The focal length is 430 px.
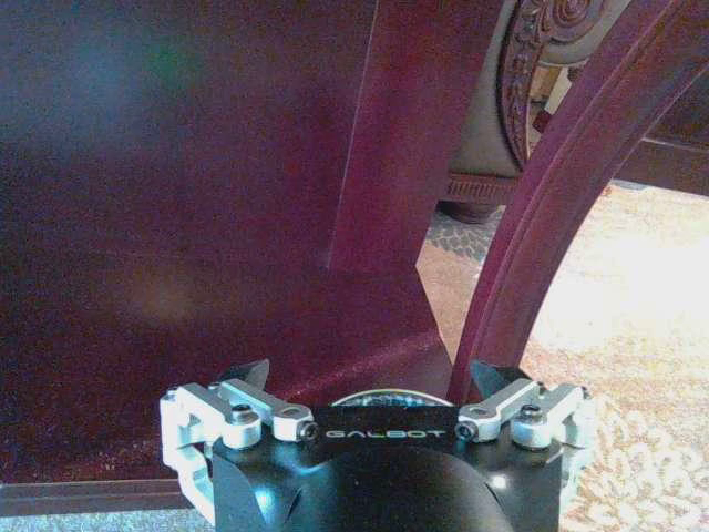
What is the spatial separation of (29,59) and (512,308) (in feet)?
2.30

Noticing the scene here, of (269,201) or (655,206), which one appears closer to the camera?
(269,201)

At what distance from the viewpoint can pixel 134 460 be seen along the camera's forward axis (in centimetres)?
51.7

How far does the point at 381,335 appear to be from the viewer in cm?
74.5

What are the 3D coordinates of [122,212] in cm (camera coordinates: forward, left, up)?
(72.7, 38.4, 9.5)

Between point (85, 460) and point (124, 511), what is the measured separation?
87 mm

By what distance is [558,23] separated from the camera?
0.91 metres

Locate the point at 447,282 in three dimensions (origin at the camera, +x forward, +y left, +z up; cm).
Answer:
(100.8, -22.6, -3.2)

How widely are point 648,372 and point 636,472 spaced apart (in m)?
0.27

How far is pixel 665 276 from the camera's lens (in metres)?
1.21

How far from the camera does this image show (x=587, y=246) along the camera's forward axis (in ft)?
4.13

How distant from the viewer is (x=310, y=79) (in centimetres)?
64.8

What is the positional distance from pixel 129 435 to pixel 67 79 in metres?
0.49

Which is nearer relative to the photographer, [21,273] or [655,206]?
[21,273]

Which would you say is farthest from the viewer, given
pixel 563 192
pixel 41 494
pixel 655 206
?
pixel 655 206

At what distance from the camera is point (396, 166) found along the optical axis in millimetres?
747

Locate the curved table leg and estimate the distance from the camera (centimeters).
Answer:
(554, 212), 40.7 centimeters

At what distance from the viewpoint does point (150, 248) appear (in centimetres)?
77.1
